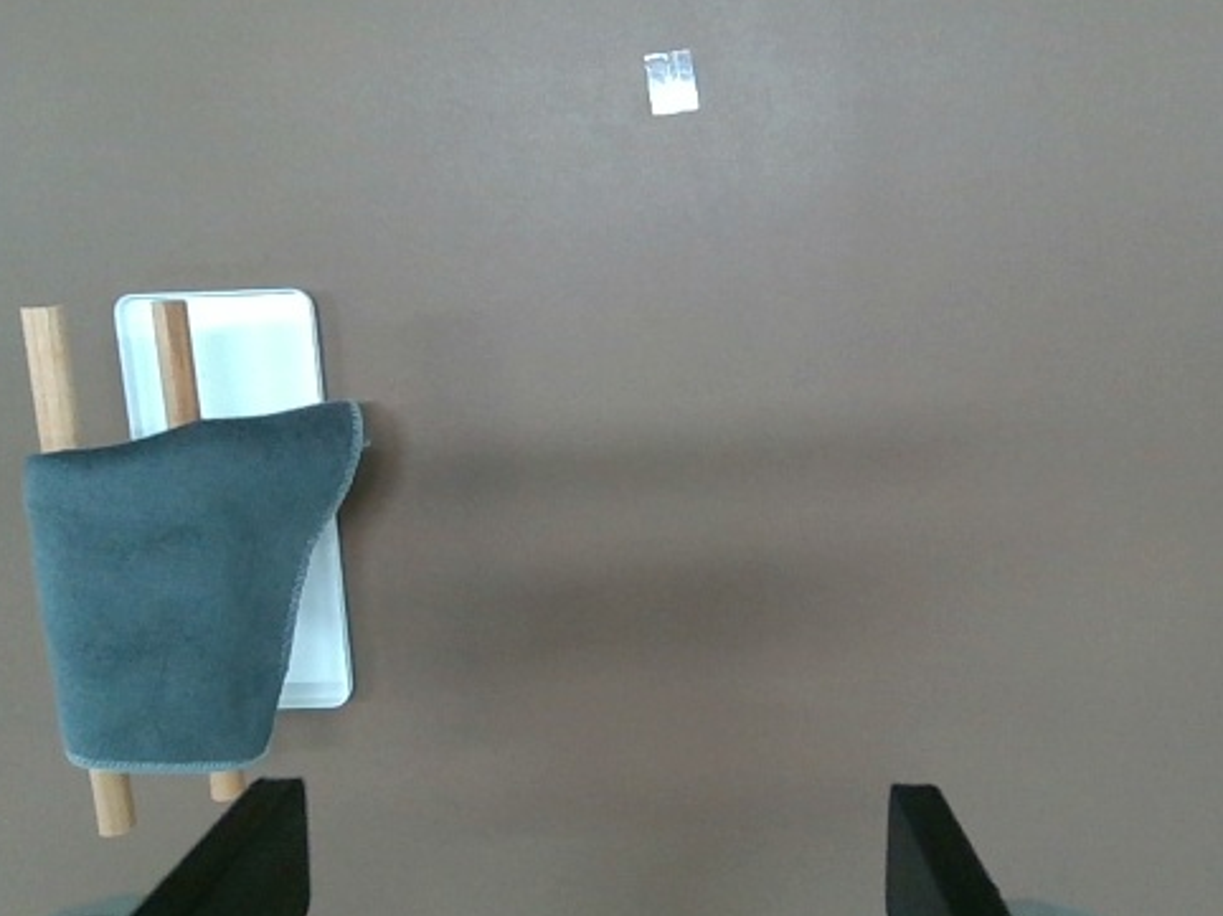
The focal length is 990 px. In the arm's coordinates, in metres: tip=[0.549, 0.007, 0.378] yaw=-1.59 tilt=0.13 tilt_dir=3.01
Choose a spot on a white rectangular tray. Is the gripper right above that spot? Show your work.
White rectangular tray: at (252, 348)
Spot straight below the gripper: (655, 394)
Gap right in the picture ≈ -0.218 m
Gap up in the picture ≈ 0.030 m
Picture right, in the arm's axes = (cos(yaw), sin(yaw)) = (cos(-1.59), sin(-1.59)) = (-0.019, -1.000)
Picture up, in the arm's axes = (-sin(yaw), cos(yaw)) = (1.000, -0.019)
Move = gap right · picture right + gap up · picture up = -0.218 · (-0.019, -1.000) + 0.030 · (1.000, -0.019) = (0.034, 0.217) m
New position = tip + move = (0.549, 0.007) + (0.034, 0.217) = (0.583, 0.224) m
Distance to move = √(0.034² + 0.217²) = 0.220 m
Lined up (within 0.02 m)? 0.220 ≥ 0.02, so no
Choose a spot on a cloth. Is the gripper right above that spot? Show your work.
Cloth: at (171, 600)
Spot straight below the gripper: (655, 394)
Gap right in the picture ≈ -0.215 m
Gap up in the picture ≈ -0.067 m
Picture right, in the arm's axes = (cos(yaw), sin(yaw)) = (cos(-1.59), sin(-1.59)) = (-0.019, -1.000)
Picture up, in the arm's axes = (-sin(yaw), cos(yaw)) = (1.000, -0.019)
Move = gap right · picture right + gap up · picture up = -0.215 · (-0.019, -1.000) + (-0.067) · (1.000, -0.019) = (-0.063, 0.216) m
New position = tip + move = (0.549, 0.007) + (-0.063, 0.216) = (0.486, 0.223) m
Distance to move = √((-0.063)² + 0.216²) = 0.225 m
Lined up (within 0.02 m)? 0.225 ≥ 0.02, so no
